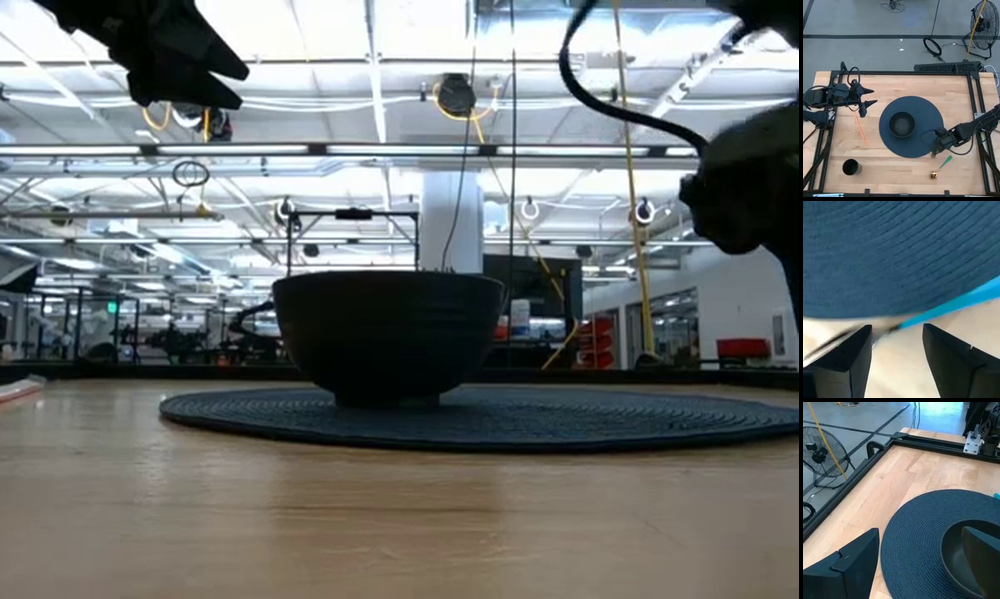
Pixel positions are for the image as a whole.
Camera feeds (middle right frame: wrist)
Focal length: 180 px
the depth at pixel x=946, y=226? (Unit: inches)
4.0 inches.

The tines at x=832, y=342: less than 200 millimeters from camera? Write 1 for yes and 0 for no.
1

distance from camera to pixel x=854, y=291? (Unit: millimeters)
122 millimeters.

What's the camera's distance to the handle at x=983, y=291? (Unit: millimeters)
111 millimeters.

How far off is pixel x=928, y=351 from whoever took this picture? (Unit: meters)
0.098 meters.

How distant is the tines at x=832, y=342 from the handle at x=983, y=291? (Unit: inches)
4.7 inches.

